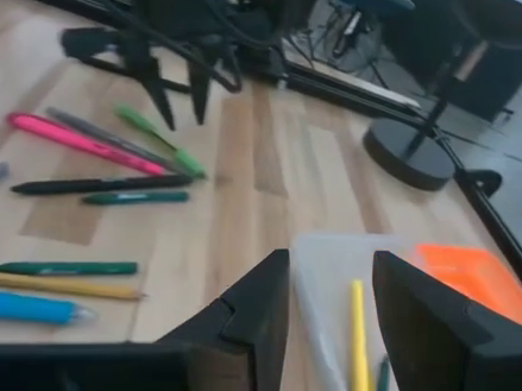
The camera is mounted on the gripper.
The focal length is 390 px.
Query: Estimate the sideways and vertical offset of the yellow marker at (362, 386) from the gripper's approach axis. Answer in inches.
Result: Right: 1.4 in, then down: 6.6 in
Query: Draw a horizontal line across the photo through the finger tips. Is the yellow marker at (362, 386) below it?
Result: Yes
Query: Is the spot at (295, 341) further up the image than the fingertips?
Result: No
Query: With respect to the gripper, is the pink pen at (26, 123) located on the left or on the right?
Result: Left
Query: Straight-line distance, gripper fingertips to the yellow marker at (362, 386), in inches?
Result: About 8.1 in
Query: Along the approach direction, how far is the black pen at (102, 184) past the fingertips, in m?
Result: About 0.213 m
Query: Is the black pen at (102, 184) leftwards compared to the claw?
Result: Yes
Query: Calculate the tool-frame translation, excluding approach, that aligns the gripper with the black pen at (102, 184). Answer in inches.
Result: Left: 6.9 in, then down: 1.9 in
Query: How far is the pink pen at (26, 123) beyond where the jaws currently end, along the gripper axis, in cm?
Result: About 24.8 cm
